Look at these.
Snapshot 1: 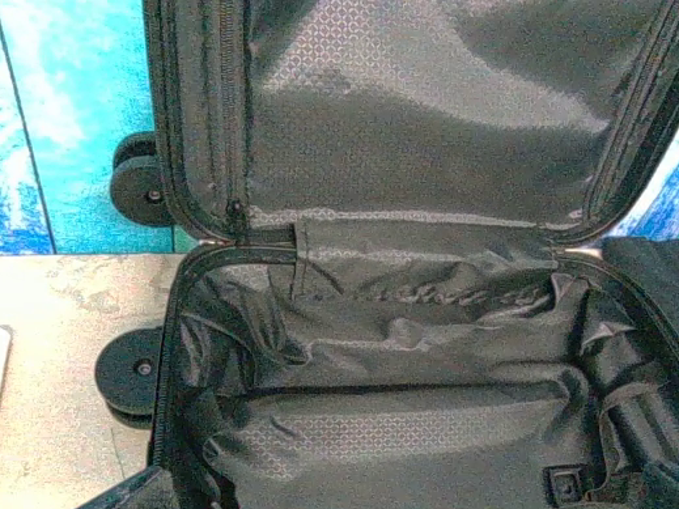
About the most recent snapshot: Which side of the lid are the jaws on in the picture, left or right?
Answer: left
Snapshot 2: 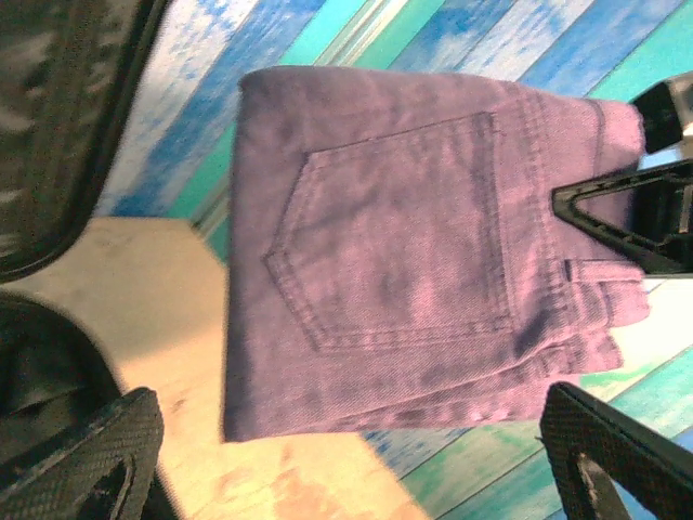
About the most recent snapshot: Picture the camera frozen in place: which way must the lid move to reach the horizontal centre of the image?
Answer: right
